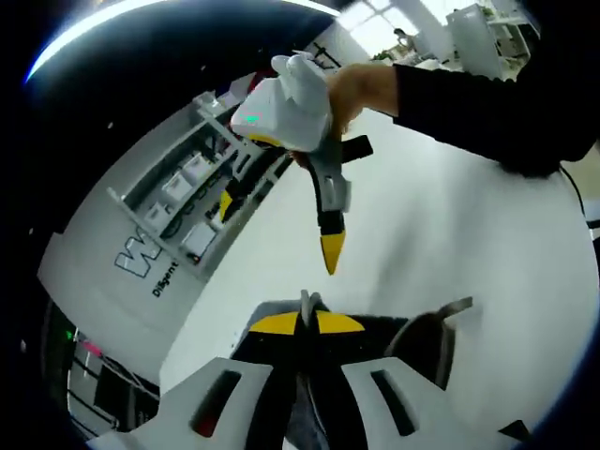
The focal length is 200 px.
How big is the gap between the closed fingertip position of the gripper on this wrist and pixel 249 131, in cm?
13.0

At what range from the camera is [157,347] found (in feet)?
5.211

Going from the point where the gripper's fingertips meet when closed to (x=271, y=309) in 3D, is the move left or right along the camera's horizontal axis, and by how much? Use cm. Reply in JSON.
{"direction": "left", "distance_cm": 5.4}

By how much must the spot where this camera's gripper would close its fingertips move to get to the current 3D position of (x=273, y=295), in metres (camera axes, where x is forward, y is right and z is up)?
(0.275, -0.062, -0.099)

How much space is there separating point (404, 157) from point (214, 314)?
70.9 centimetres

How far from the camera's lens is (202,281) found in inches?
89.68

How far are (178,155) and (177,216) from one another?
0.807 metres

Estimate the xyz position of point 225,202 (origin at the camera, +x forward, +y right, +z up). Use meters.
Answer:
(0.255, -0.106, 0.030)

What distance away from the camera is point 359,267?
28.6 centimetres

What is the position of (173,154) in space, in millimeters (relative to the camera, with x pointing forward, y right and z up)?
(1918, -1562, 849)

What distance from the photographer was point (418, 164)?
0.333 m

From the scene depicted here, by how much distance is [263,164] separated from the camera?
0.744 feet

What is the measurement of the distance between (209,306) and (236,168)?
620mm

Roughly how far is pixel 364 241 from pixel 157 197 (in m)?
2.697

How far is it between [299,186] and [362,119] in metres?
0.479

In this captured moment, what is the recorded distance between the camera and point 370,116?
31.59 inches

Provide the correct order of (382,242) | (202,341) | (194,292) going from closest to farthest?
1. (382,242)
2. (202,341)
3. (194,292)

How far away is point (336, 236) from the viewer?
0.196m

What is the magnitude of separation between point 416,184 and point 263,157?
0.851ft

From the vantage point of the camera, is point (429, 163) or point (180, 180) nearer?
point (429, 163)

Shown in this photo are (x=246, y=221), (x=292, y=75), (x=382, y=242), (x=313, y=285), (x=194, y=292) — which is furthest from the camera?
(x=246, y=221)

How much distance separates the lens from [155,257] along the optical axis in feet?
6.422

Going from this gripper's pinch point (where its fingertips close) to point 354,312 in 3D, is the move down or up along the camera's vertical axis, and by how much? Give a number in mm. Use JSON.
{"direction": "down", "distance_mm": 64}

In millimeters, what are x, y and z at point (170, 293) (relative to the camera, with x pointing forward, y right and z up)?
(1976, -1673, -865)

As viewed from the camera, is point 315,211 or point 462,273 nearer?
point 462,273

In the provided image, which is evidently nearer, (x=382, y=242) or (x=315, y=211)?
(x=382, y=242)

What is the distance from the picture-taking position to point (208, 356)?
0.401 meters
